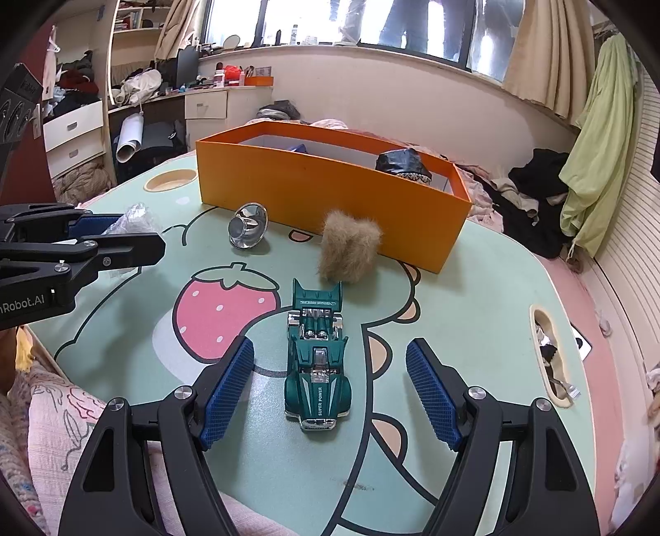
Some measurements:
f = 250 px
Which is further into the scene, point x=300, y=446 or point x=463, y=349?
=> point x=463, y=349
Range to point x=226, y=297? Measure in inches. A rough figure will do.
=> 6 inches
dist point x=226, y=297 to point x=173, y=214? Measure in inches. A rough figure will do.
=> 5 inches
